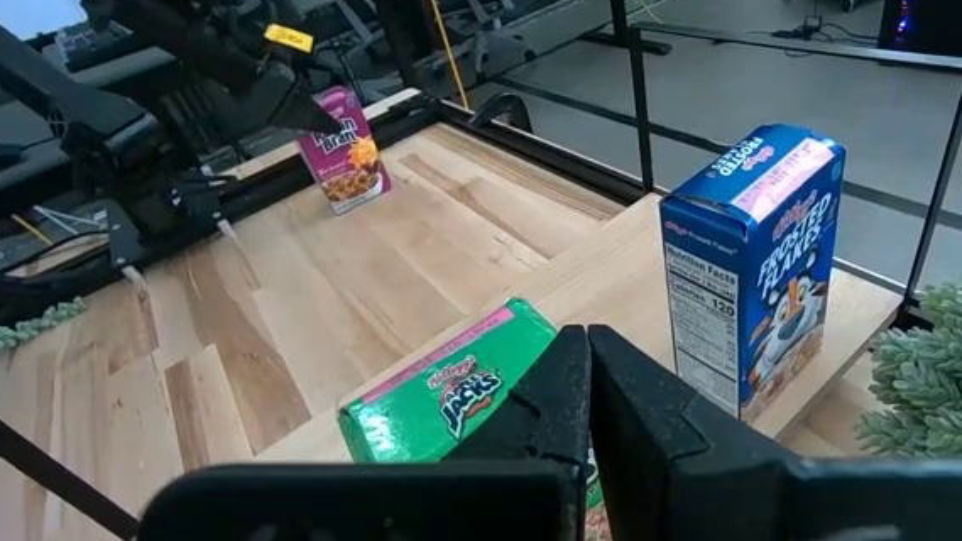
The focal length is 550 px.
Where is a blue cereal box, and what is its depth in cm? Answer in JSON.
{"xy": [749, 217], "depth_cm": 20.3}
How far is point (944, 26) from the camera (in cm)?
244.4
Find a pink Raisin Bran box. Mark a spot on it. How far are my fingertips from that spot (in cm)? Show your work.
Where the fingertips would meet: at (593, 346), depth ≈ 10.9 cm
Pink Raisin Bran box: at (344, 161), depth ≈ 62.0 cm
Ahead = object depth − fingertip depth = 62.0 − 10.9 = 51.1 cm
Right of the fingertips ≈ -23.2 cm
Down from the fingertips ≈ -12.2 cm
Distance = √(ahead² + right² + down²) = √(51.1² + (-23.2)² + (-12.2)²) = 57.4 cm
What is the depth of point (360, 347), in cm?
44.7
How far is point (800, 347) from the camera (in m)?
0.274
